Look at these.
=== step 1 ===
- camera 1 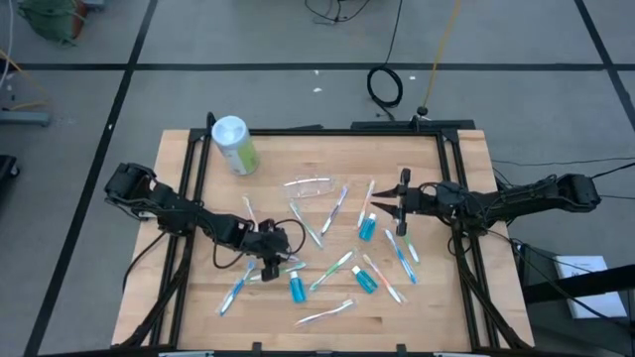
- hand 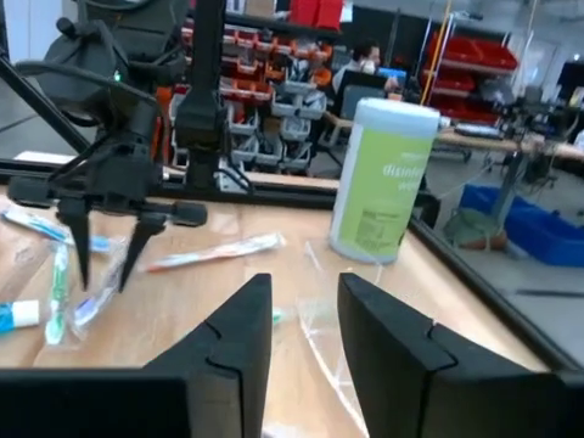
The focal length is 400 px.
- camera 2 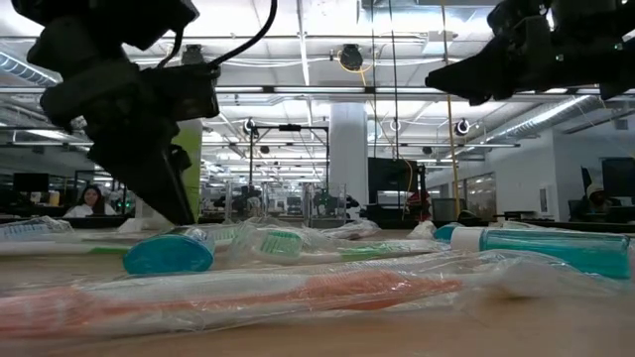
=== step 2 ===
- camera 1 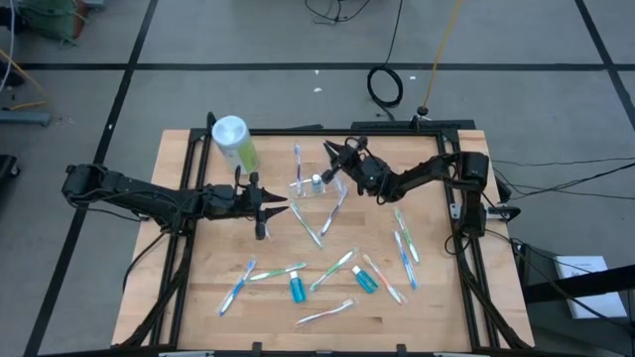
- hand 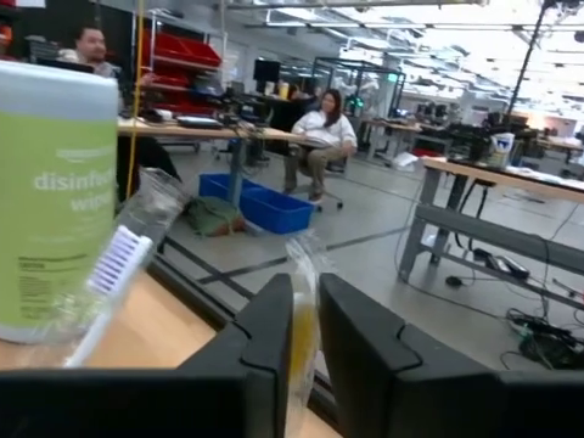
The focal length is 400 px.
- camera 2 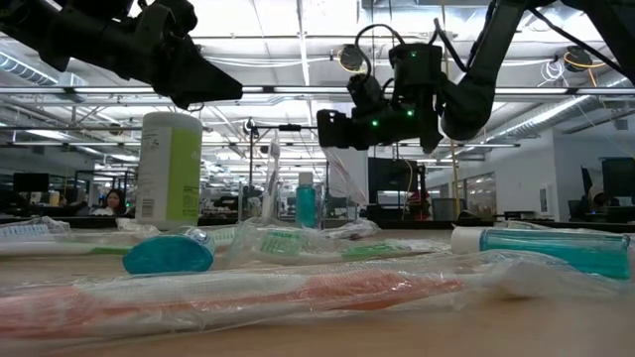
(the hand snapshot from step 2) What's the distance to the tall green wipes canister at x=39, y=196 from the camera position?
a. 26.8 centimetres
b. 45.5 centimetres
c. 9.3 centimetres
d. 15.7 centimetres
a. 26.8 centimetres
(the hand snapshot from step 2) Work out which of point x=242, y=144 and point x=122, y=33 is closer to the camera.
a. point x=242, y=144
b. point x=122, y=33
a. point x=242, y=144
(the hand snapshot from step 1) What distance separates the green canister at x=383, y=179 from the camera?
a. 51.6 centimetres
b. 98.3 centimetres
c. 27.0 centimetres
a. 51.6 centimetres
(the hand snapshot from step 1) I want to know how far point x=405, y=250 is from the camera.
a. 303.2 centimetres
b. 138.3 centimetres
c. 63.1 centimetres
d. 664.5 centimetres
c. 63.1 centimetres
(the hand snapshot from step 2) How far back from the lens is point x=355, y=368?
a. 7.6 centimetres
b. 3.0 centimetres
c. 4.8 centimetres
a. 7.6 centimetres
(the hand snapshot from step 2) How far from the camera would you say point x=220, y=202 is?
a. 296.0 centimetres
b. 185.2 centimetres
a. 296.0 centimetres
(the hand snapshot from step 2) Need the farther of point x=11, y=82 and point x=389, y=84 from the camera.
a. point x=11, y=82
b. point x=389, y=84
b. point x=389, y=84
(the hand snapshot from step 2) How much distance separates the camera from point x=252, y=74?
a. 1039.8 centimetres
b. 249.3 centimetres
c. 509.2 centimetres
c. 509.2 centimetres
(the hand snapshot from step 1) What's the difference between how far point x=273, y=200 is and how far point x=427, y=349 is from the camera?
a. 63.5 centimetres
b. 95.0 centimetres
a. 63.5 centimetres
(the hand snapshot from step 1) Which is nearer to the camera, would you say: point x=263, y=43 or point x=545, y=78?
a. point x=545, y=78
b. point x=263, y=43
b. point x=263, y=43
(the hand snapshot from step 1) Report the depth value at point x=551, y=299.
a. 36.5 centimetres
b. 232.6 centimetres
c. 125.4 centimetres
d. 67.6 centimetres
b. 232.6 centimetres
